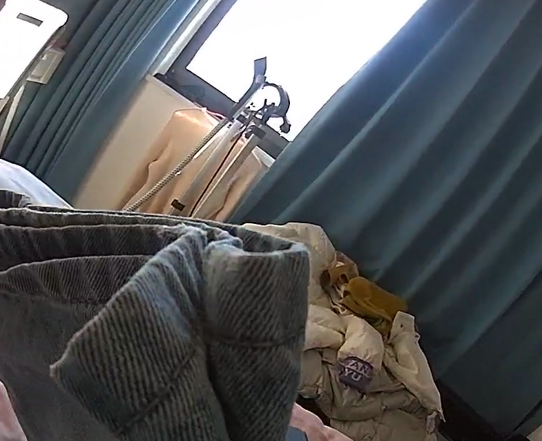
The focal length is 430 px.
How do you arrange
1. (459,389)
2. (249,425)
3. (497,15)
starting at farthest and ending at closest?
(459,389), (497,15), (249,425)

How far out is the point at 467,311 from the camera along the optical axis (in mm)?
1577

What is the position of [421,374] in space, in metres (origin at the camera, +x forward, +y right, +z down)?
(1.166, 0.466, 0.447)

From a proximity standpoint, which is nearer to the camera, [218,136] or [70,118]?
[218,136]

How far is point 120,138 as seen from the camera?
1.700 metres

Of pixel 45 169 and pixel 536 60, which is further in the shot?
pixel 45 169

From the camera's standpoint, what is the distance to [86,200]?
1746 millimetres

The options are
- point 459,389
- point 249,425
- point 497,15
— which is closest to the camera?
point 249,425

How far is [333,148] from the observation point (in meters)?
1.555

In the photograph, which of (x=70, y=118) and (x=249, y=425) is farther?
(x=70, y=118)

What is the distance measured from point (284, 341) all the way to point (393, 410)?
4.040 feet

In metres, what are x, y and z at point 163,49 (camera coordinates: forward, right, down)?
(1.648, -0.429, -0.733)

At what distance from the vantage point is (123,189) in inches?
66.33

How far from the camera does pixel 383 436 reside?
43.10 inches

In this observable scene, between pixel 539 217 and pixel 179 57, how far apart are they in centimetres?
164.8

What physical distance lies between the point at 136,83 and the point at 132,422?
1.761 meters

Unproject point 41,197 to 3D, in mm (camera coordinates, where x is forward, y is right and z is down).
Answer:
(612, -365, -47)

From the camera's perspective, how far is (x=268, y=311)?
8.5 cm

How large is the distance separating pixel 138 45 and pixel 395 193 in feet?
3.777

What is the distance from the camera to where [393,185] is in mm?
1542

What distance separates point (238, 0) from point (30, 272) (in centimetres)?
187.6

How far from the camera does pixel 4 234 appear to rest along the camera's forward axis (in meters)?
0.121

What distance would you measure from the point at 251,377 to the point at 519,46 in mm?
1825
